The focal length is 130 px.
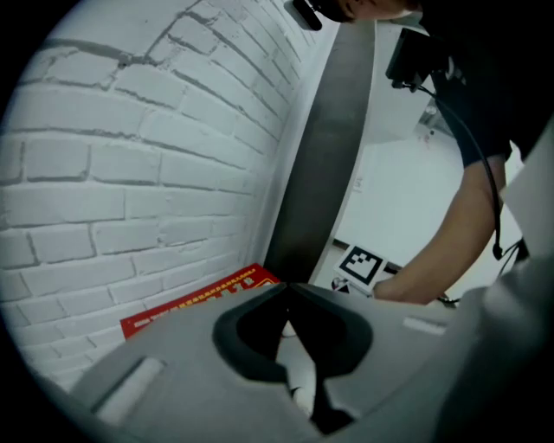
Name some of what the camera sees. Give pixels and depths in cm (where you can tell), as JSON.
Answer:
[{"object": "wall", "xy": [130, 172]}, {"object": "dark upright pillar", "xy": [320, 156], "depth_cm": 39.5}, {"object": "box", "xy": [200, 298], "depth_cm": 21.7}]

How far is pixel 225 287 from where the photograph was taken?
0.873 feet

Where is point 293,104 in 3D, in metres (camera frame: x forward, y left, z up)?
(0.352, -0.051, 0.391)

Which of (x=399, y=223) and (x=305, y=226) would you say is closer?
(x=305, y=226)

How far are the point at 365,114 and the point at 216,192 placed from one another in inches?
19.91

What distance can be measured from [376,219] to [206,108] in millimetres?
3245

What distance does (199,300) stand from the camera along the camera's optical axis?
21.0 cm

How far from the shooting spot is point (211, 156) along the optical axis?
0.239 m

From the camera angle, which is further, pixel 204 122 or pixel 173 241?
pixel 173 241

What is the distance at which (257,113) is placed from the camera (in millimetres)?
276

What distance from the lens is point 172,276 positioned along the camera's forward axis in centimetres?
24.3

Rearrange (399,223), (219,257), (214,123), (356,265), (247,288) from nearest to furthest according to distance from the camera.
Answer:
(356,265)
(214,123)
(247,288)
(219,257)
(399,223)

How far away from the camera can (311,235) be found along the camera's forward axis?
0.429 meters

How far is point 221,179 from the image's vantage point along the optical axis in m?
0.281

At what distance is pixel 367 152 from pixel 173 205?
348.5 centimetres

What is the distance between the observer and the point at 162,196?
18.6 cm

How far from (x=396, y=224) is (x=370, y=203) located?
74.3cm

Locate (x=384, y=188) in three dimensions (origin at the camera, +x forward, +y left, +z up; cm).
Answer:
(233.8, -230.4, 70.2)
